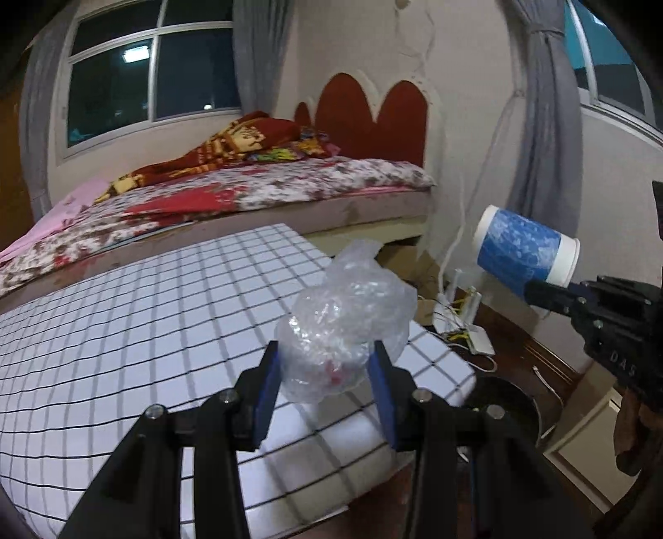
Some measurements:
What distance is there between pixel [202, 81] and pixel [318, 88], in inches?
37.3in
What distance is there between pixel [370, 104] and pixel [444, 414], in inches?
55.1in
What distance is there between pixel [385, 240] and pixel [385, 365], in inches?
35.7in
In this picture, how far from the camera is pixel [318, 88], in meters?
1.426m
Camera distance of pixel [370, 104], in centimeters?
106.0cm
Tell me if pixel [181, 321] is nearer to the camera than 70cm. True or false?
true
